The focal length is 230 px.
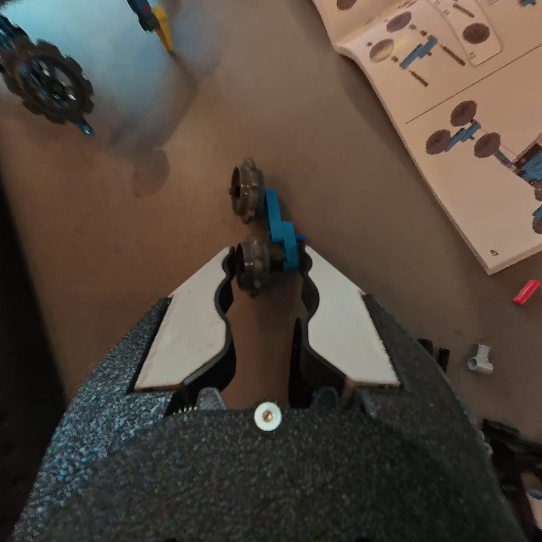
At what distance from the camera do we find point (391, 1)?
0.15 m

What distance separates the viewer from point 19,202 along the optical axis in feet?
0.66

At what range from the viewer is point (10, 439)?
0.16 meters

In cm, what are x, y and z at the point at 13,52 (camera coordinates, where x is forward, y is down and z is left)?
(11.9, -11.5, 13.6)

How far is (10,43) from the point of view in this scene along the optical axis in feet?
0.41

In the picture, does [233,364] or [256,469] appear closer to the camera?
[256,469]

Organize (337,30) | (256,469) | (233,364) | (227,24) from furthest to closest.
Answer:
(227,24) > (337,30) > (233,364) > (256,469)

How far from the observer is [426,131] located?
0.14 m

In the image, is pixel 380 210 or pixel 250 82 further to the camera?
pixel 250 82

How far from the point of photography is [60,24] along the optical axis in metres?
0.20

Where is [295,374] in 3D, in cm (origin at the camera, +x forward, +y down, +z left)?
(15.2, 6.9, -1.6)

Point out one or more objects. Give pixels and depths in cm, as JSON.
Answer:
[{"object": "blue link", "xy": [280, 228], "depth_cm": 14.6}, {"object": "grey elbow connector", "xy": [481, 362], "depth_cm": 12.9}]

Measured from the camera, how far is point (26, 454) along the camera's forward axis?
16.2 centimetres

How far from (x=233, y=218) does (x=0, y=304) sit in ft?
0.64

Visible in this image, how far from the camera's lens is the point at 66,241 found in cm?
19.0

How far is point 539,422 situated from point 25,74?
0.34 meters

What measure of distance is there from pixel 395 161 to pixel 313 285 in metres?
0.11

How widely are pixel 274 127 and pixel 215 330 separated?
15.5cm
